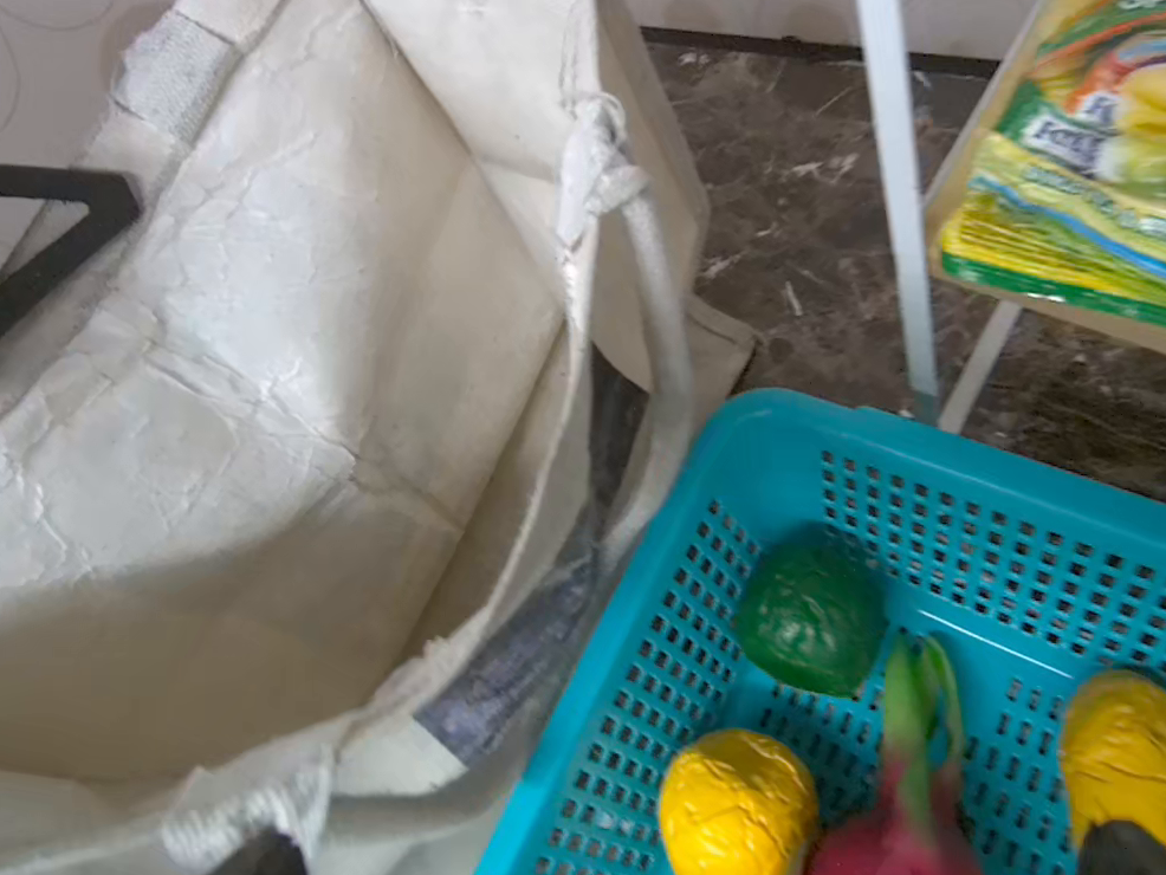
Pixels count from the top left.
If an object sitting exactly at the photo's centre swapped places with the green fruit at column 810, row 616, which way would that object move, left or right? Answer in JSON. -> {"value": "right"}
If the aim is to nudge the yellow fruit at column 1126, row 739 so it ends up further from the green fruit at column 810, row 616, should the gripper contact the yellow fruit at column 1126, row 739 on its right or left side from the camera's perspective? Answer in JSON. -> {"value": "left"}
